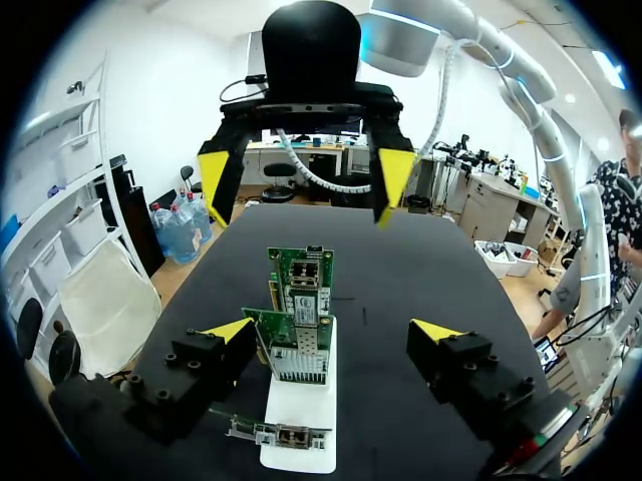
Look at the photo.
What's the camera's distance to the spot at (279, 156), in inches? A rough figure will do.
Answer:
109 in
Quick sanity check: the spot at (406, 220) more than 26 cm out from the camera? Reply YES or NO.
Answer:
YES
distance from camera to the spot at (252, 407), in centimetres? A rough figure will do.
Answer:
18 cm
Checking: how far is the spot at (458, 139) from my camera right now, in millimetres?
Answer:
2284 mm
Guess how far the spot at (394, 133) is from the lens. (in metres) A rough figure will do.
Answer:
0.12 m
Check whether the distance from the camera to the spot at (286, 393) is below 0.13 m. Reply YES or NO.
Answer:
NO
